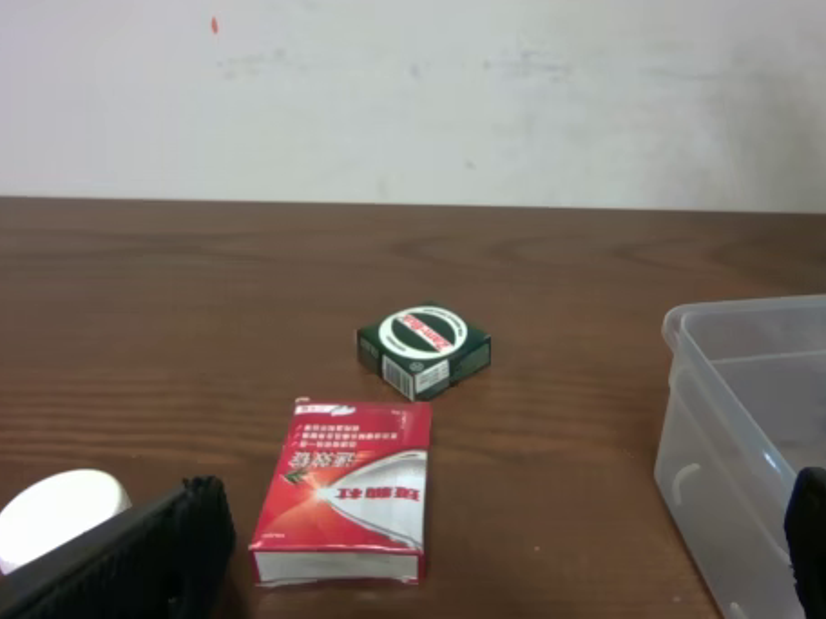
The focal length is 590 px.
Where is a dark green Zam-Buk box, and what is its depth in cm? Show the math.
Location: (421, 348)
Edge pixels: (376, 373), (472, 325)
Size in the image = √((472 - 376)² + (373 - 325)²) = 107 px
Actual size ≈ 6.7 cm
Depth = focal length × actual size / size in the image = 590 × 6.7 / 107 = 36.9 cm
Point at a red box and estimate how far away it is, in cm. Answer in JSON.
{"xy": [339, 525], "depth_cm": 24.8}
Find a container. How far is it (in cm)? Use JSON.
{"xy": [783, 359], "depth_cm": 31.0}
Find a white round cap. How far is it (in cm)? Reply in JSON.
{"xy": [78, 498], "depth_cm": 16.5}
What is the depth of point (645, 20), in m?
0.537
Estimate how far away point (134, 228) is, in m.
0.537
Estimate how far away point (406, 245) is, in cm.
53.5
